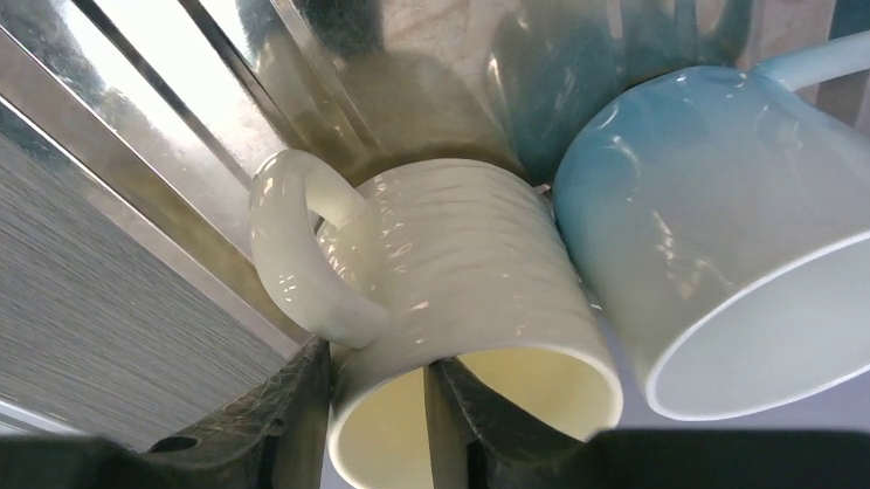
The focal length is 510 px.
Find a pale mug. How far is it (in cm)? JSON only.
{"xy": [720, 190], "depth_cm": 13.1}
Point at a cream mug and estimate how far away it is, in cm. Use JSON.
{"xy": [430, 277], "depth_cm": 14.5}
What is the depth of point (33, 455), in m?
0.033
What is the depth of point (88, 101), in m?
0.148
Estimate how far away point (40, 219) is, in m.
0.177
